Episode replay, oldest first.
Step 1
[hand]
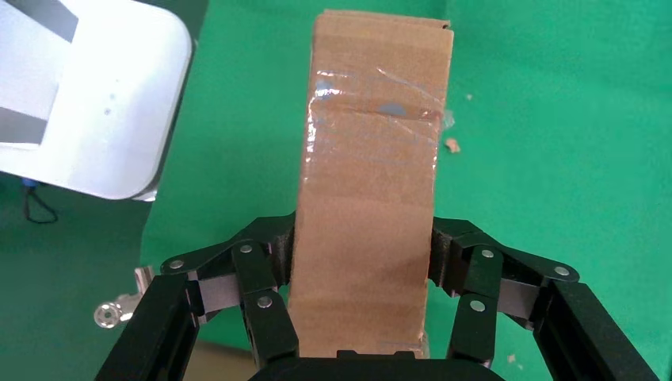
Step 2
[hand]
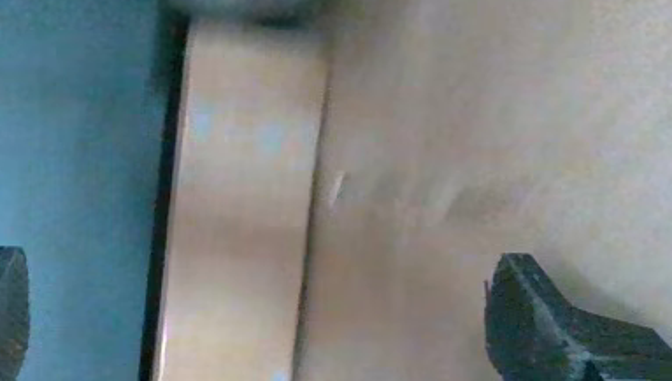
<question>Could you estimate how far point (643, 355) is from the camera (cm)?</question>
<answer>12.1</answer>
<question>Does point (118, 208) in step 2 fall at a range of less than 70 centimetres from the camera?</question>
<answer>yes</answer>
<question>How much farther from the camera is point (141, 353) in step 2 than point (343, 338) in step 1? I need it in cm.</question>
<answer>18.6</answer>
